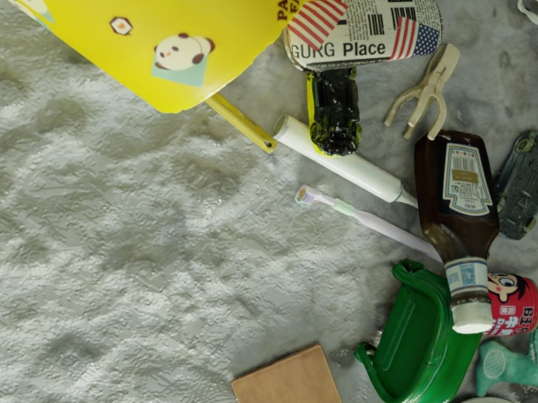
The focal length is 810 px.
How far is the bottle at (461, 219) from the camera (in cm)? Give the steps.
Edges: (444, 131), (475, 334)
Physical span ≈ 19.7 cm
Span in pixels = √((475 - 444)² + (334 - 131)²) = 205 px
Depth = focal length · physical span / span in pixels = 810 · 19.7 / 205 = 77.8 cm
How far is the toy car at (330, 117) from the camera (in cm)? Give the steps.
Edges: (330, 70), (337, 155)
Physical span ≈ 8.0 cm
Span in pixels = √((337 - 330)² + (155 - 70)²) = 85 px
Depth = focal length · physical span / span in pixels = 810 · 8.0 / 85 = 76.2 cm
